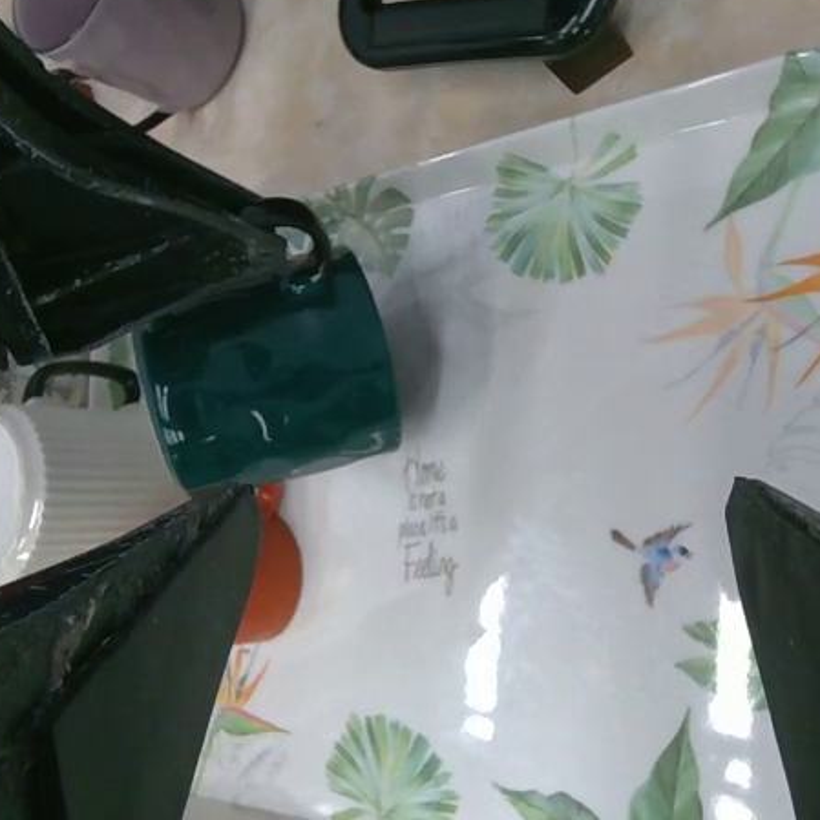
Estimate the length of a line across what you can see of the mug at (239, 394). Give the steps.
True size ~ 8.5 cm
Edge pixels: (153, 424), (386, 344)
Size in pixels = sqrt((386 - 153)**2 + (424 - 344)**2) = 246 px
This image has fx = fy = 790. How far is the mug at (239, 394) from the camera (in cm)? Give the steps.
Depth = focal length * true size / size in pixels = 790 * 8.5 / 246 = 27.3 cm
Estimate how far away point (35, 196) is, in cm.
20.4
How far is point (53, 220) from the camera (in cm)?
21.2
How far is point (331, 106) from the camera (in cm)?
41.6
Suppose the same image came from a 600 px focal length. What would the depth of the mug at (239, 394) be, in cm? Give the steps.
Depth = focal length * true size / size in pixels = 600 * 8.5 / 246 = 20.7 cm
